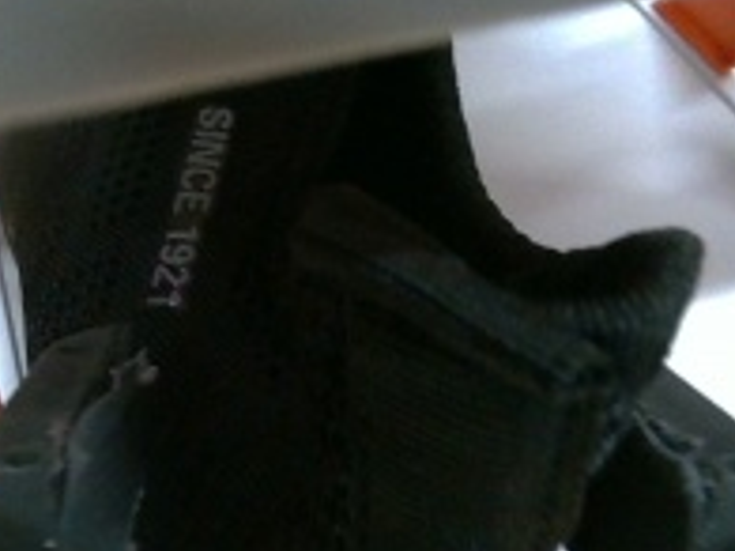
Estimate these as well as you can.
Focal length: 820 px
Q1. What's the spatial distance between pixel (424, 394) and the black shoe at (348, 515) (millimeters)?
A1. Roughly 17 mm.

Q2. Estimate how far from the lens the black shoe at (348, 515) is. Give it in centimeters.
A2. The black shoe at (348, 515) sits about 8.8 cm away.

